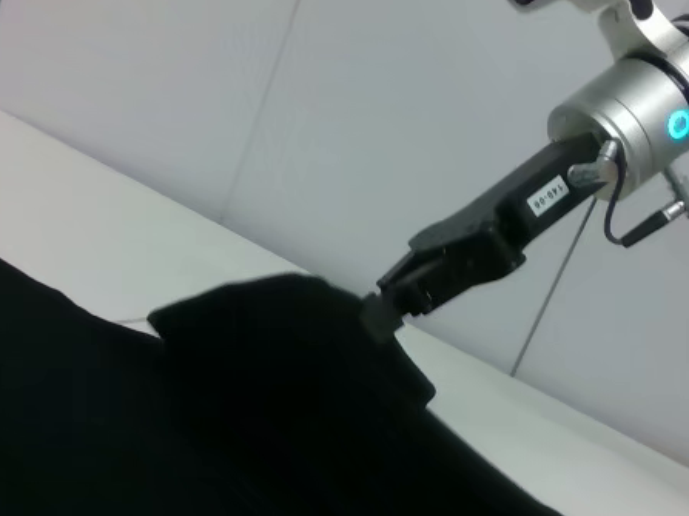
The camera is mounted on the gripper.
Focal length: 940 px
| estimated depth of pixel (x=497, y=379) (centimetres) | 85.1 |
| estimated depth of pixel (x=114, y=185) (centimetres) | 96.2 |
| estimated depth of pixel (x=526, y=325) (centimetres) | 87.4 |
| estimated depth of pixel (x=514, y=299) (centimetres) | 87.7 |
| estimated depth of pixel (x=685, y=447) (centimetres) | 83.0 |
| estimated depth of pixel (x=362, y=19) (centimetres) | 91.2 |
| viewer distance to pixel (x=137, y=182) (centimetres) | 101.2 |
